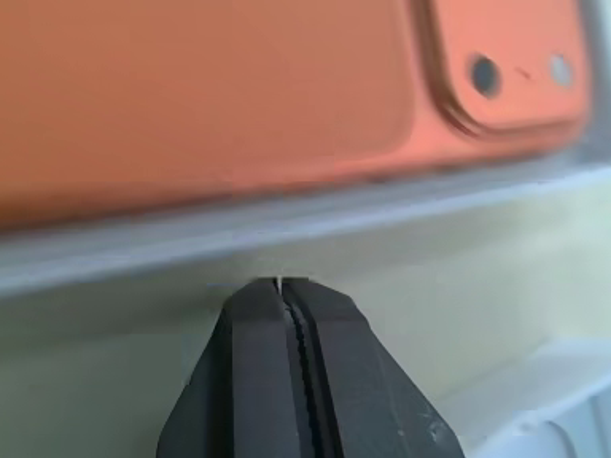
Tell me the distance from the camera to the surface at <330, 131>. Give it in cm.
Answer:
9.4
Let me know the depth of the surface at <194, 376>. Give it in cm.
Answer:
7.1
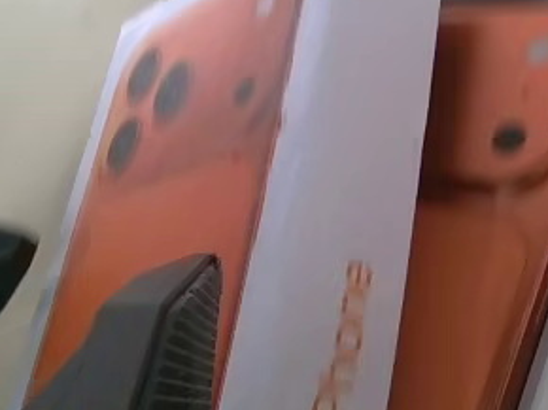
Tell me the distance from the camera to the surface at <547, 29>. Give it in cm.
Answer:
15.3
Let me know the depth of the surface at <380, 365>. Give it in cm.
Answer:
12.7
